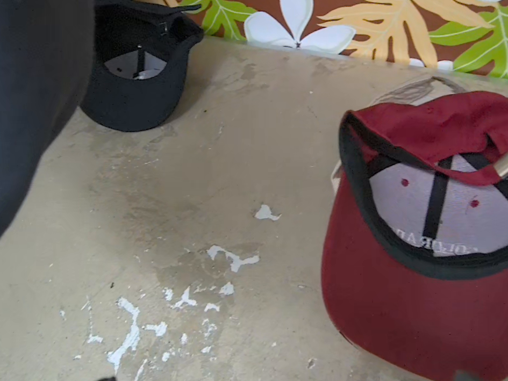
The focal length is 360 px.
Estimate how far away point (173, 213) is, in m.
0.454
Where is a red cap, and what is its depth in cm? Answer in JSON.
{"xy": [439, 318], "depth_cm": 28.6}
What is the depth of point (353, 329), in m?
0.298
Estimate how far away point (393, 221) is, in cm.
35.7
